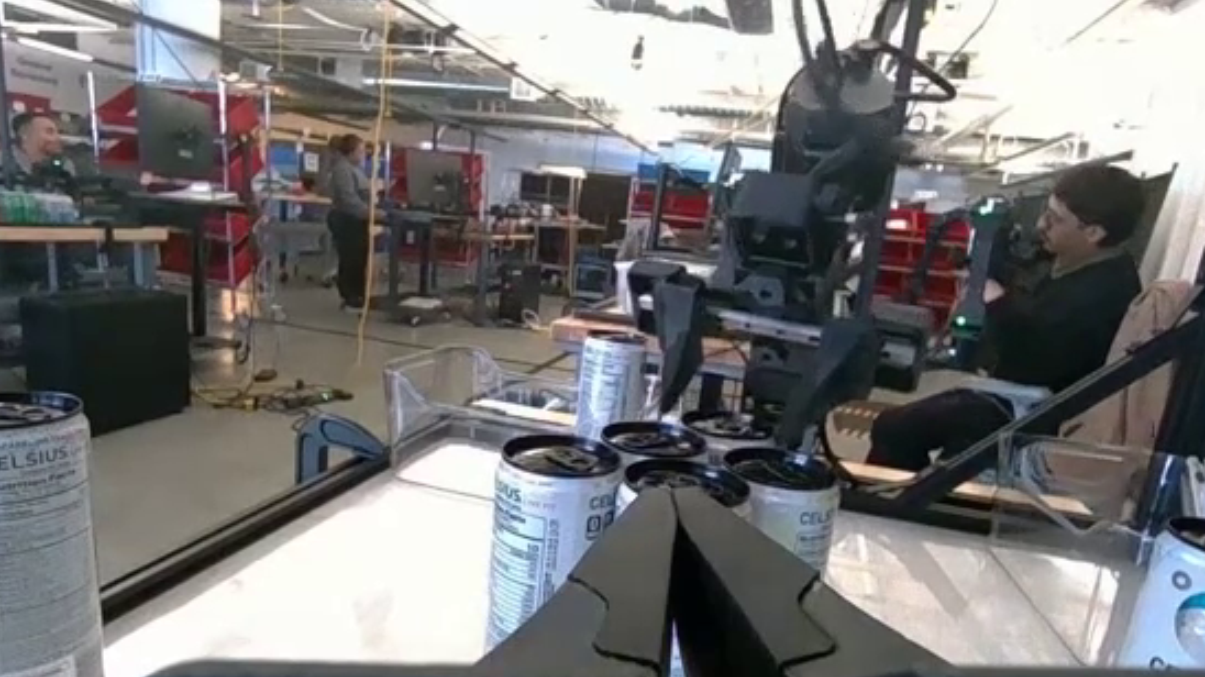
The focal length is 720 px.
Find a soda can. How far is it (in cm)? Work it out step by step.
Position in the image: (792, 480)
Edges: (731, 452), (833, 525)
Size in the image = sqrt((833 - 731)**2 + (525 - 452)**2) = 125 px
True size ~ 5.8 cm
Depth = focal length * true size / size in the image = 720 * 5.8 / 125 = 33.4 cm
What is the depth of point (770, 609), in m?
0.068
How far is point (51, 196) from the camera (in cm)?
319.3
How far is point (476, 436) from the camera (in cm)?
81.5
